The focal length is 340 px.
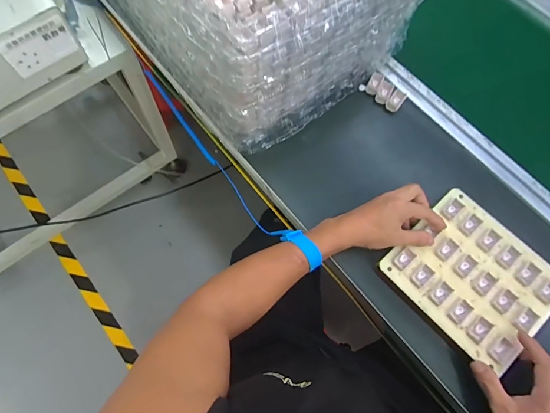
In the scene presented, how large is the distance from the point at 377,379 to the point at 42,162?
4.654 ft

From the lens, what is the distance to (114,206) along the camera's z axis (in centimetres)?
116.5

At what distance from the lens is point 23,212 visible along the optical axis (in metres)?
1.23

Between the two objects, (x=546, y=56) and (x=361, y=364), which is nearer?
(x=361, y=364)

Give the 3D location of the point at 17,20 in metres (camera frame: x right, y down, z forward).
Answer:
(-0.438, -0.315, 0.537)

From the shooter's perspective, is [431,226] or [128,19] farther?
[128,19]

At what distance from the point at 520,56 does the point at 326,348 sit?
2.552ft

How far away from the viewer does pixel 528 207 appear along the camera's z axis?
22.83 inches

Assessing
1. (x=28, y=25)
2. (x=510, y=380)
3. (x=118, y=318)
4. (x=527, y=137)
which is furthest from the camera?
(x=118, y=318)

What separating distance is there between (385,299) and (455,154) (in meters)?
0.29

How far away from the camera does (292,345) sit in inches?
20.86

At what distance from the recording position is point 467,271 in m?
0.51

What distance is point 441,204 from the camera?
1.758 feet

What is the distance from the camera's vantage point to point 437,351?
1.607ft

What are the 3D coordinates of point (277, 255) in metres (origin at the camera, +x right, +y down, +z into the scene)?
(0.002, 0.064, 0.451)

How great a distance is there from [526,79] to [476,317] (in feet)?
2.15

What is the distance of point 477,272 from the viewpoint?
1.659 feet

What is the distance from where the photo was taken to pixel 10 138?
130.8 cm

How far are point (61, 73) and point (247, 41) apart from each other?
49.3 centimetres

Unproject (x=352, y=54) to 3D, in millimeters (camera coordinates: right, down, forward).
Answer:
(116, -231, 530)

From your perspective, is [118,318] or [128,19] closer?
[128,19]

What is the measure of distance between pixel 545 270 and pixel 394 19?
1.352 ft

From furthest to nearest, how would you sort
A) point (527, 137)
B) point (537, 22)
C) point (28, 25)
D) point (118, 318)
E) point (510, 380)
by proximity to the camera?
point (118, 318) → point (527, 137) → point (537, 22) → point (28, 25) → point (510, 380)
